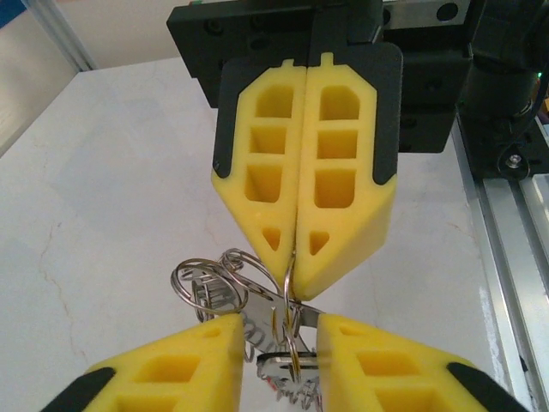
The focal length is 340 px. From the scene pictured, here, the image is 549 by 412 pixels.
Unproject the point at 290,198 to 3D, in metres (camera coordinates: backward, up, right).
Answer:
(-0.090, 0.002, 0.004)

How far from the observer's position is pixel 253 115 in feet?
0.318

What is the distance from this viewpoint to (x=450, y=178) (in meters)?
0.338

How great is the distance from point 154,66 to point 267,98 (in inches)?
25.92

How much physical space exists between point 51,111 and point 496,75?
724 mm

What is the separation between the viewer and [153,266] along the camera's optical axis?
0.355 meters

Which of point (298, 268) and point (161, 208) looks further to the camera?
point (161, 208)

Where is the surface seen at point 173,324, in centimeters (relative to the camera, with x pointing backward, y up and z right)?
(-30.8, -10.9, -9.3)

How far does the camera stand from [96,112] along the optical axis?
1.963 feet

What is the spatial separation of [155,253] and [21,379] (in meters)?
0.160

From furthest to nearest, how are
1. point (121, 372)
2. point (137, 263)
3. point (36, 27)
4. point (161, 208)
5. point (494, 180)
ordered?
point (36, 27) → point (161, 208) → point (137, 263) → point (494, 180) → point (121, 372)

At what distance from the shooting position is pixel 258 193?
10.0 centimetres

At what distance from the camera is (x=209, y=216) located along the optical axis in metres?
0.381

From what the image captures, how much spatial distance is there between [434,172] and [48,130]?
2.069 feet

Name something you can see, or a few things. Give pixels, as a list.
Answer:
- keys [290,382]
- keyring [206,279]

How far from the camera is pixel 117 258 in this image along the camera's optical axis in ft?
1.224

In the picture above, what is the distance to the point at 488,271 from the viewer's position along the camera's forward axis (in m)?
0.274

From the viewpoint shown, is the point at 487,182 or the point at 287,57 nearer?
the point at 287,57
